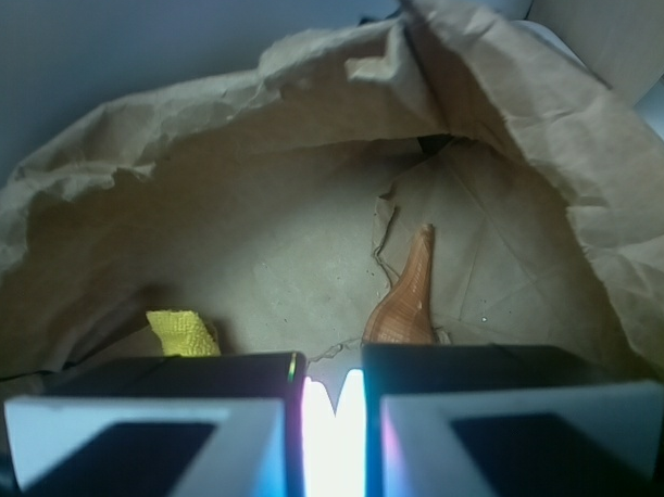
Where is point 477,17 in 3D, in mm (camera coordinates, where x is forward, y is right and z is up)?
(67, 28, 44)

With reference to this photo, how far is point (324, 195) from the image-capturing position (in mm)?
188

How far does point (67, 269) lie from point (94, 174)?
0.208 feet

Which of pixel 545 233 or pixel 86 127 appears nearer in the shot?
pixel 86 127

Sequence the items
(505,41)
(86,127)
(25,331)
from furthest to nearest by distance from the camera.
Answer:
1. (25,331)
2. (86,127)
3. (505,41)

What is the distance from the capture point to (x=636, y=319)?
0.073 m

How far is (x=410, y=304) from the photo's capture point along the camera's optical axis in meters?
0.166

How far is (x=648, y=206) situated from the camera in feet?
0.224

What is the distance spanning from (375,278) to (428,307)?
29 millimetres

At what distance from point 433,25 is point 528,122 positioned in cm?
2.7

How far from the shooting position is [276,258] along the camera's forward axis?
190mm

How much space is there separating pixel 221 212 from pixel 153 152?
7.2cm

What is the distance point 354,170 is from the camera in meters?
0.186

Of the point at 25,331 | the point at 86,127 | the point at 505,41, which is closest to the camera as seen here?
the point at 505,41

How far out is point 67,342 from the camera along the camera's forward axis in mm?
177

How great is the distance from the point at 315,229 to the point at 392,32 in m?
0.124

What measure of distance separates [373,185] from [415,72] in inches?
4.24

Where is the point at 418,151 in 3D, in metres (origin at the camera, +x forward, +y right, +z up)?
(0.182, 0.044, 0.049)

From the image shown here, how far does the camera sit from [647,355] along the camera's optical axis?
7.2 cm

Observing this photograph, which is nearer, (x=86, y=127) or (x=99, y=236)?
(x=86, y=127)

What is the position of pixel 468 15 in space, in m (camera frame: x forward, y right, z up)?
(0.067, 0.026, 0.045)

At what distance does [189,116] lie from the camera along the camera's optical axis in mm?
102

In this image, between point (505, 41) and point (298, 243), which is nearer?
point (505, 41)
